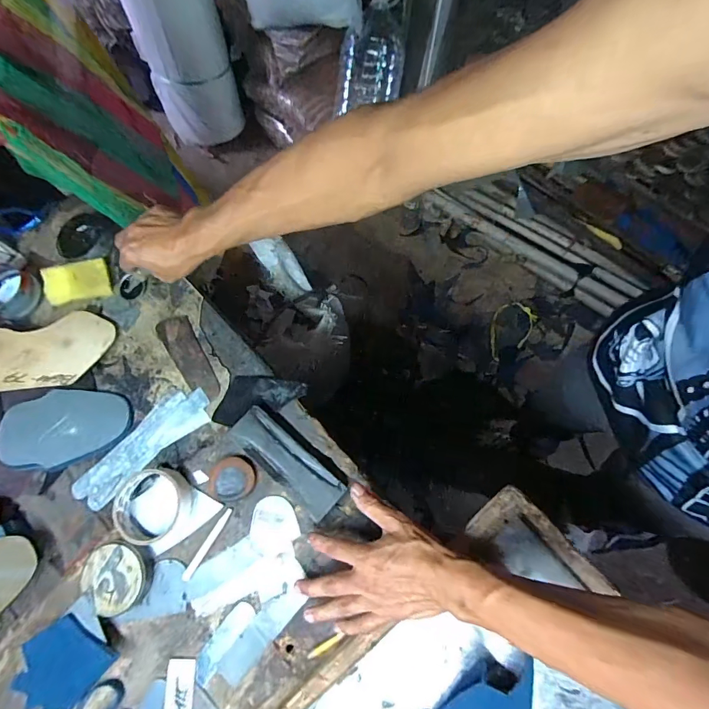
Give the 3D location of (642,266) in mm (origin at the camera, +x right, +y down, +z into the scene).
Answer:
(932, -283, 1290)

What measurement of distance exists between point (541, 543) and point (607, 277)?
4.039ft

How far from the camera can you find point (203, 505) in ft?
1.561

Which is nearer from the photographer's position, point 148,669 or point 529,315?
point 148,669

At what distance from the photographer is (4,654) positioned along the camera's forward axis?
0.469 m

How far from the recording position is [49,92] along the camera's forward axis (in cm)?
49.0

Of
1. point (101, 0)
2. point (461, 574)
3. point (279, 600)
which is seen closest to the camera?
point (461, 574)

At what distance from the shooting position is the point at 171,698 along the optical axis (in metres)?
0.439

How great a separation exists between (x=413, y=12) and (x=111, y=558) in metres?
1.548

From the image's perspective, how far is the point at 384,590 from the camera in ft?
1.253

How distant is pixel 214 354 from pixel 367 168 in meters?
0.338

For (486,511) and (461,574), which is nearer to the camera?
(461,574)

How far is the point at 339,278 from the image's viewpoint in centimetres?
144.3

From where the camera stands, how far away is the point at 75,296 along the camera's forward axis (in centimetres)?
57.7

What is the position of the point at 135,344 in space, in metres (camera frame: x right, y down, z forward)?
(-0.312, -0.015, 0.567)

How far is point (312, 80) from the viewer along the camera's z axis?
1394mm

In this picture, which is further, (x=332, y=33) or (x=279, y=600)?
(x=332, y=33)

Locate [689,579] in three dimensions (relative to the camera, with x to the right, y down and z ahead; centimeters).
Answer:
(91.4, 61.4, 108.9)

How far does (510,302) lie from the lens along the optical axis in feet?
4.620

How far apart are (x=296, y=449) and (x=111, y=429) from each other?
26.2cm

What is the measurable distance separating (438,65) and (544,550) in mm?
1371

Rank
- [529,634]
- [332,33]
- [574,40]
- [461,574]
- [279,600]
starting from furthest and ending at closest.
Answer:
[332,33] > [279,600] > [461,574] > [529,634] > [574,40]

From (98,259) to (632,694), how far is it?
727 millimetres
